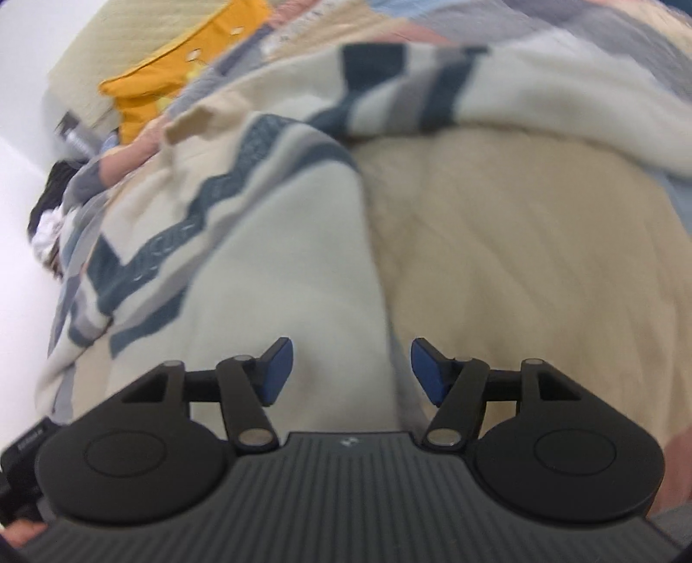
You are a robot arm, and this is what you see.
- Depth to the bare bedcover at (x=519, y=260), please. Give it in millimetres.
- approx. 185 millimetres
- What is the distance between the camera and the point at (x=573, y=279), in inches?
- approx. 6.4 inches
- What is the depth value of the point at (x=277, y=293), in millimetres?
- approx. 192 millimetres
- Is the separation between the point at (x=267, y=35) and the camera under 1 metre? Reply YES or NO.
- YES
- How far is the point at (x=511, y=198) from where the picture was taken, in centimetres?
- approx. 20.5 centimetres
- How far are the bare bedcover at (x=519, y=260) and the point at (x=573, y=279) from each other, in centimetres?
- approx. 3.9 centimetres
